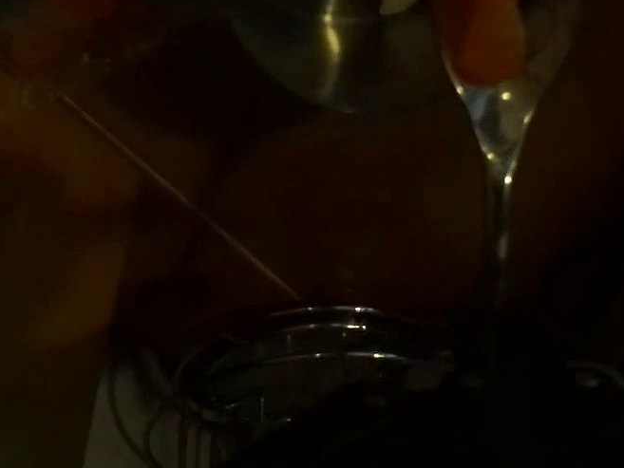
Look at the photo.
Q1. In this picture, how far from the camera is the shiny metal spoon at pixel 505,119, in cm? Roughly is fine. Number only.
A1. 14

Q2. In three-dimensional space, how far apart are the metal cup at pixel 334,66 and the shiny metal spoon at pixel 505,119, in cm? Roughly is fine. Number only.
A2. 6

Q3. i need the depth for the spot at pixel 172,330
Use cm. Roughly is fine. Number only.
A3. 34

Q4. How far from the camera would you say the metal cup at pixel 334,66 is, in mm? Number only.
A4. 186

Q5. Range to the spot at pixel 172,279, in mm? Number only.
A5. 306

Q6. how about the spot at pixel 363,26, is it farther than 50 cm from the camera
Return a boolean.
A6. False

